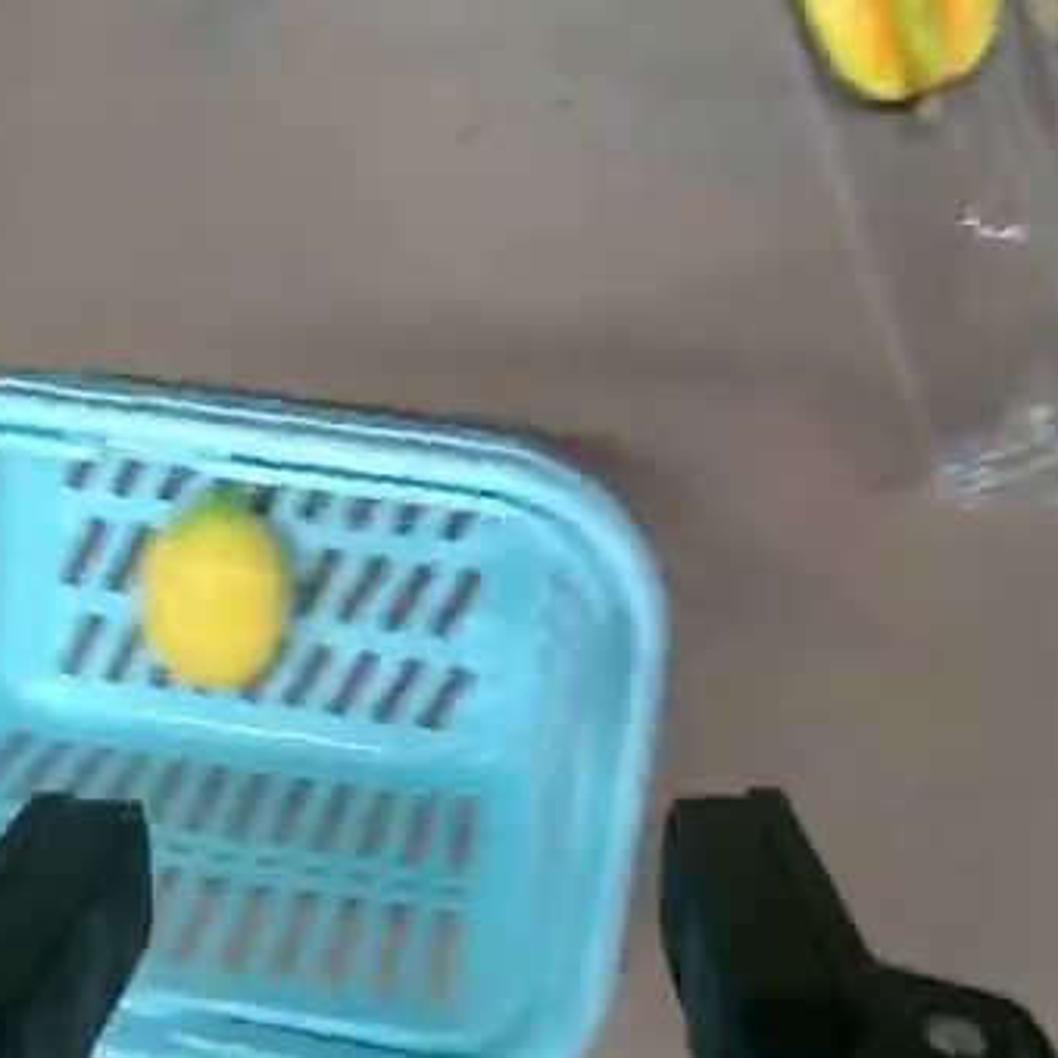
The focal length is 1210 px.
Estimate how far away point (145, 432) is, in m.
0.363
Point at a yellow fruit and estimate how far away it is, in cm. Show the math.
Pixel: (213, 566)
Edges: (215, 494), (215, 688)
Size in pixels = 688 − 494 = 194 px
Real size ≈ 8.3 cm
Depth = focal length × real size / size in pixels = 1210 × 8.3 / 194 = 51.8 cm
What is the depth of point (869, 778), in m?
0.558
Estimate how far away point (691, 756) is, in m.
0.563
